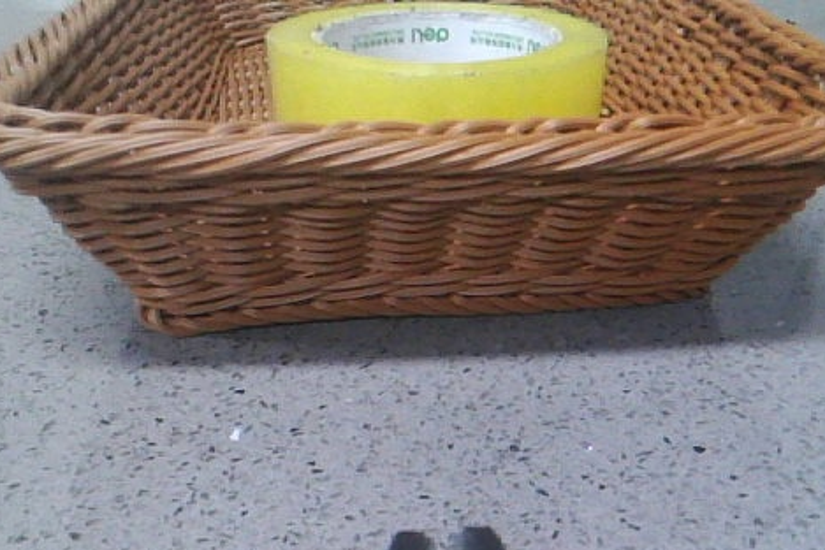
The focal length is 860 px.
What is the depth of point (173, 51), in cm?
37.0
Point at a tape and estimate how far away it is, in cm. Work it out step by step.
Position in the image: (472, 65)
Edge pixels: (270, 66), (604, 57)
Apparent size = √((604 - 270)² + (66 - 57)²) = 334 px
Physical size ≈ 10.3 cm
Distance = focal length × physical size / apparent size = 860 × 10.3 / 334 = 26.5 cm
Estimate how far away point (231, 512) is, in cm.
19.3
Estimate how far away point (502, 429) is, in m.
0.22
